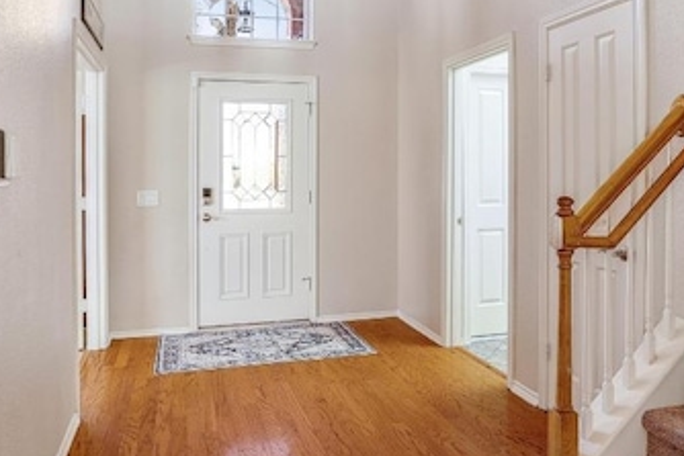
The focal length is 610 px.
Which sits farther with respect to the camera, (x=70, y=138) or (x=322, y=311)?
(x=322, y=311)

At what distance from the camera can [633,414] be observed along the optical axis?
220 cm

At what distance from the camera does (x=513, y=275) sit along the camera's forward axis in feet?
11.5

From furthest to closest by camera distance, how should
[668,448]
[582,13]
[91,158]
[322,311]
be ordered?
[322,311]
[91,158]
[582,13]
[668,448]

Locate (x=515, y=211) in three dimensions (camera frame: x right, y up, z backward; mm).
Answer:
(990, 95, -3455)

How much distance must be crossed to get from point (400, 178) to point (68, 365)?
10.1 ft

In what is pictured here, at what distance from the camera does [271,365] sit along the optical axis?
4011mm

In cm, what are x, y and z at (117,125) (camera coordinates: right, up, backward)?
(-167, 77, -452)

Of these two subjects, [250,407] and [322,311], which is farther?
[322,311]

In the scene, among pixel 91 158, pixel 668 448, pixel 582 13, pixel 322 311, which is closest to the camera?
pixel 668 448

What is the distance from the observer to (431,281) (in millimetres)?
4624

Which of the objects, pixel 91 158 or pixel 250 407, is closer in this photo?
pixel 250 407

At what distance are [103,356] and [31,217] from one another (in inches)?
89.6

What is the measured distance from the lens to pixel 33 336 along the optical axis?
2180 mm

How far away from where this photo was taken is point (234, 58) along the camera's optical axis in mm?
4779

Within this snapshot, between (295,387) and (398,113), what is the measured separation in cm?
260

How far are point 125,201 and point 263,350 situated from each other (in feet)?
5.02

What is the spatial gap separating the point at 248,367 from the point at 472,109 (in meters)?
2.37

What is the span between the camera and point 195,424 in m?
3.09

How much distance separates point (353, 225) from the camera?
16.8 ft

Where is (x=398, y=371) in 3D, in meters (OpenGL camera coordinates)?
(0.36, -0.91, -3.88)

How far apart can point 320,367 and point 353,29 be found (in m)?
2.79

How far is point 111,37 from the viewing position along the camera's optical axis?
14.7 ft
